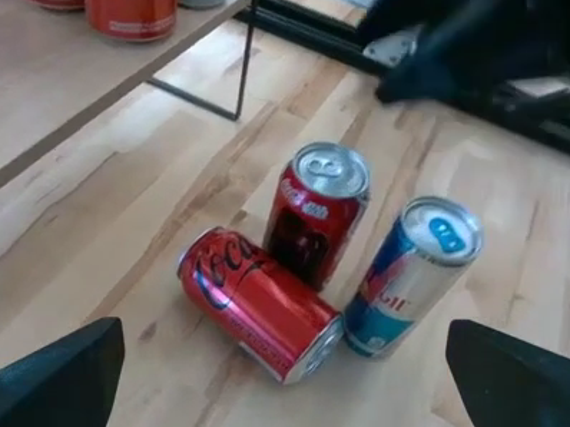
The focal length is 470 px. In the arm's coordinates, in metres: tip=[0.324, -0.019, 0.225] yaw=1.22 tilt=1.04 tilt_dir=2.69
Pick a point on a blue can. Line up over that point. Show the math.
Blue can: pixel (407, 277)
Going straight down, the gripper lands: below the picture
Error right in the picture ≈ 0.113 m
Error up in the picture ≈ 0.120 m
Picture right, in the arm's axes = (cos(yaw), sin(yaw)) = (cos(1.22), sin(1.22)) = (0.344, 0.939)
Picture up, in the arm's axes = (-sin(yaw), cos(yaw)) = (-0.939, 0.344)
Move = error right · picture right + error up · picture up = 0.113 · (0.344, 0.939) + 0.120 · (-0.939, 0.344) = (-0.074, 0.147) m
Goal = tip + move = (0.324, -0.019) + (-0.074, 0.147) = (0.250, 0.128) m
Length of the move = √((-0.074)² + 0.147²) = 0.165 m
Lined up already (within 0.02 m)? 0.165 ≥ 0.02, so no
